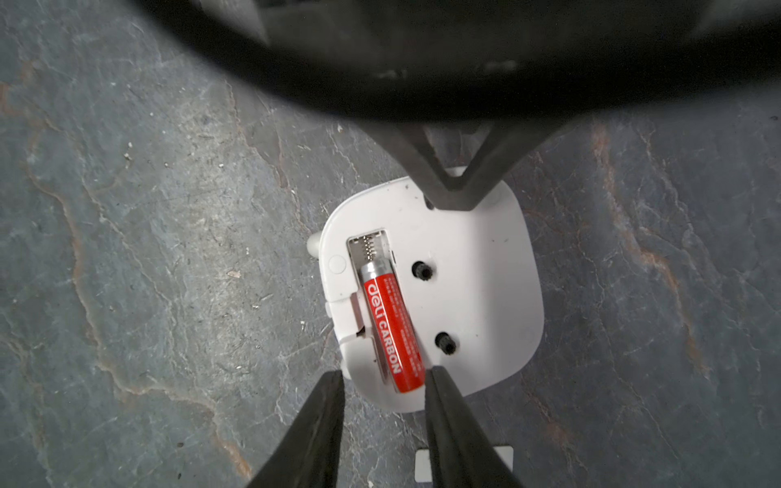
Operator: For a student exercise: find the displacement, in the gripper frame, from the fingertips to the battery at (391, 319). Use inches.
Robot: 0.1 in right, then 0.5 in up, then 0.7 in forward
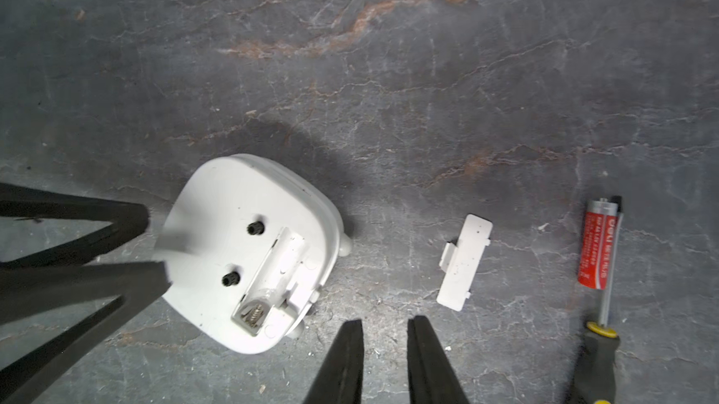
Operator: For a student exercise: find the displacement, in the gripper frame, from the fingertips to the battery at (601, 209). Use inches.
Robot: 4.9 in right, then 0.1 in up, then 3.0 in forward
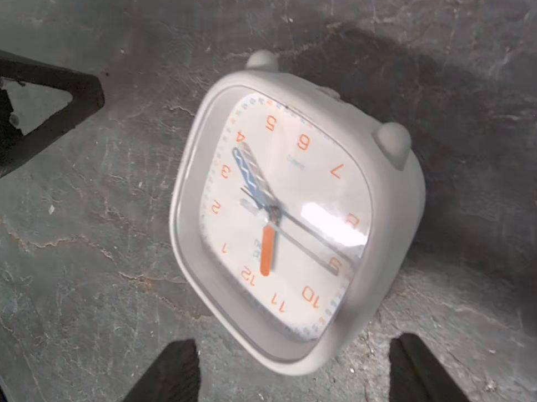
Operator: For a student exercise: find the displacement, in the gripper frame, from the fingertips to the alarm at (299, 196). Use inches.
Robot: 0.0 in right, then 0.7 in up, then 1.9 in forward
